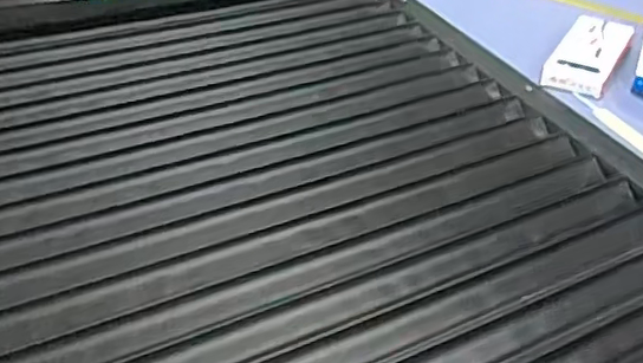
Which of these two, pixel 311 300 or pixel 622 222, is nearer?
pixel 311 300

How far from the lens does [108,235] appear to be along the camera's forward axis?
65.2 cm

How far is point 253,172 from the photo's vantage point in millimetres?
728

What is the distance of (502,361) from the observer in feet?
1.739

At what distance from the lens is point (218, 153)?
0.749 meters

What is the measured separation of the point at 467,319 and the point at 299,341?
0.128 metres

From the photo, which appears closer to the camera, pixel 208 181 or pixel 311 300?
pixel 311 300

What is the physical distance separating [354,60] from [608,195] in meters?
0.352

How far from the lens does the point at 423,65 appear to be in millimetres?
869

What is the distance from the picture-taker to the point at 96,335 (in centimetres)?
55.6

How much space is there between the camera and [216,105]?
812 mm

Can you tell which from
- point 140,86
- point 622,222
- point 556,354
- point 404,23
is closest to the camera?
point 556,354

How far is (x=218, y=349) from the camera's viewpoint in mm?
542

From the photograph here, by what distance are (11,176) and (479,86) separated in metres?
0.479

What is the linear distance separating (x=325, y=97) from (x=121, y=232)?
27.6 centimetres

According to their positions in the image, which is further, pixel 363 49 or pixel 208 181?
pixel 363 49

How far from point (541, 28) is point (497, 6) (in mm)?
95

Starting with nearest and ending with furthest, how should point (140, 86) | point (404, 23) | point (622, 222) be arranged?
point (622, 222) < point (140, 86) < point (404, 23)

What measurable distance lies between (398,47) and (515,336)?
45.9 centimetres

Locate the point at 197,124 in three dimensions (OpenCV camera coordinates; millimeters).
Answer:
(-123, -58, 784)

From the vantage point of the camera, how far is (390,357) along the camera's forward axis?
536 millimetres

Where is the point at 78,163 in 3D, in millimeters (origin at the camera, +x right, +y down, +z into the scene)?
(-221, -16, 728)

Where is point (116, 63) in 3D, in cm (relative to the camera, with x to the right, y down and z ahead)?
(-22.3, -13.1, 86.5)
